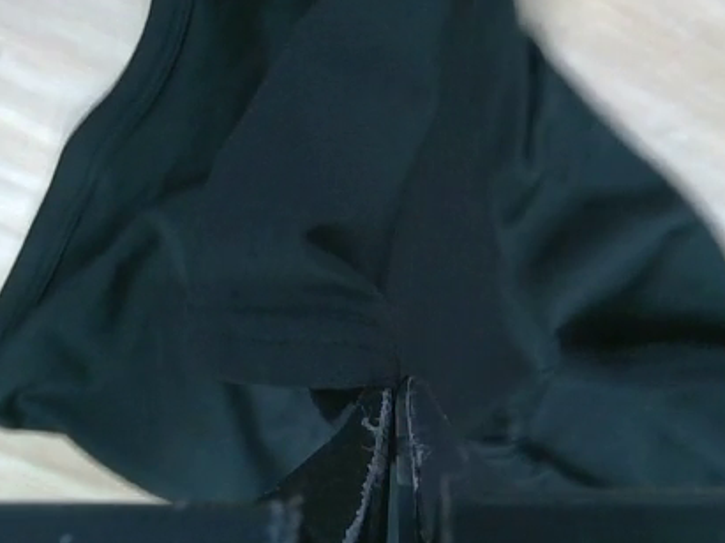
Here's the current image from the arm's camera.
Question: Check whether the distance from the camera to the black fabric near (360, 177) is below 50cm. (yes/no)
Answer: Yes

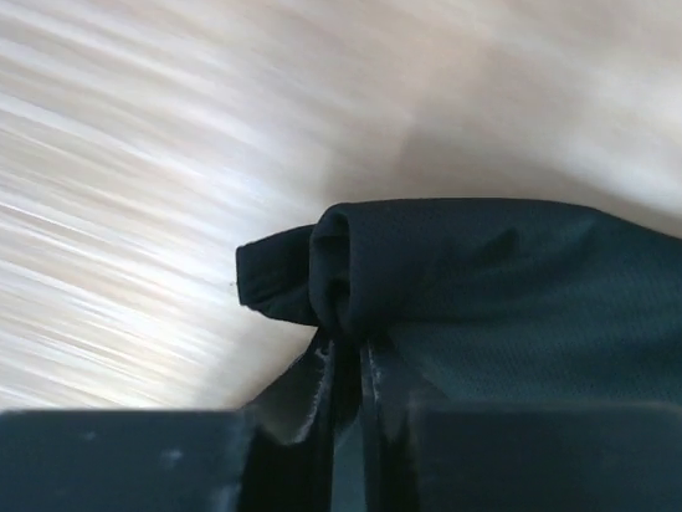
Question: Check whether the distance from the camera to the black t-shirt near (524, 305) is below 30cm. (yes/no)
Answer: Yes

